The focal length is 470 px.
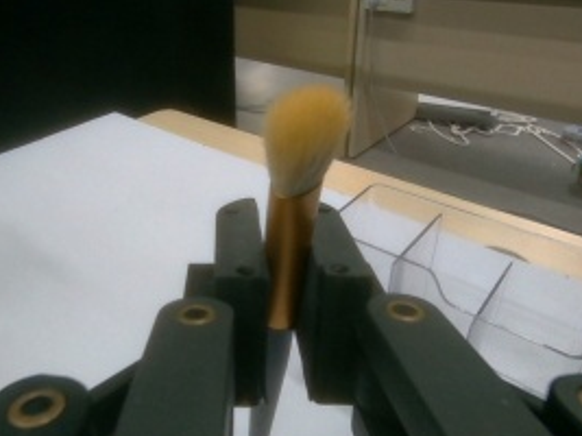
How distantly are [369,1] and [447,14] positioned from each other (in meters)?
0.272

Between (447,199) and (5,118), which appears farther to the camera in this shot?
(5,118)

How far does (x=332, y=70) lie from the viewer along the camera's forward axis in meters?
1.899

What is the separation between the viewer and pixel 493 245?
0.269m

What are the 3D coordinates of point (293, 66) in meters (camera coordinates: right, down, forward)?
(0.005, -0.641, 2.004)

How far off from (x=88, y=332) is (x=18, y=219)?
0.619ft

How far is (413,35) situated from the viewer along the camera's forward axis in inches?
65.59

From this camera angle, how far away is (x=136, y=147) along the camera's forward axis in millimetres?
575

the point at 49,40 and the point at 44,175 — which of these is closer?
the point at 44,175

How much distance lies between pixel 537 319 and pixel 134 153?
0.455 metres

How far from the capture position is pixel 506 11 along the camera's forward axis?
1.467 m

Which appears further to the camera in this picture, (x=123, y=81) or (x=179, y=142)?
(x=123, y=81)

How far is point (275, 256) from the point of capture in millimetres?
88

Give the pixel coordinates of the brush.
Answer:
(301, 158)

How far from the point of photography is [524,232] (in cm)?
25.8

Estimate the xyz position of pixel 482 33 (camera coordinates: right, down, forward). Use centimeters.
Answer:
(59.0, -57.4, 153.8)

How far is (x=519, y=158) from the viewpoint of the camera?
2.058 m

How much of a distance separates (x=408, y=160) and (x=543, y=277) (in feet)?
6.024
